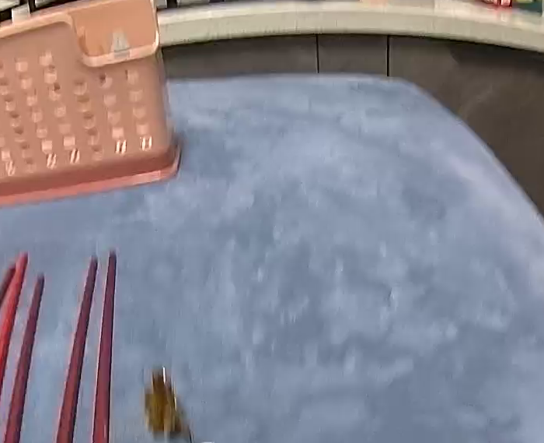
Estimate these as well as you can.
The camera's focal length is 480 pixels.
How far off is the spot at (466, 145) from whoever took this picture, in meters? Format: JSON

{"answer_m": 0.419}

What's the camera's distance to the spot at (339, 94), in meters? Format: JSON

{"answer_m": 0.527}

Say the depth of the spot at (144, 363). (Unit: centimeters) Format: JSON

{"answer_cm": 21.9}

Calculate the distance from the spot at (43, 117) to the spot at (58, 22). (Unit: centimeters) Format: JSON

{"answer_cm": 7.6}

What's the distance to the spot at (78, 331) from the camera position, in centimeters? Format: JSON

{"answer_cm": 23.4}

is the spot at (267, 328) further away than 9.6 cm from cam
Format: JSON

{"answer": true}

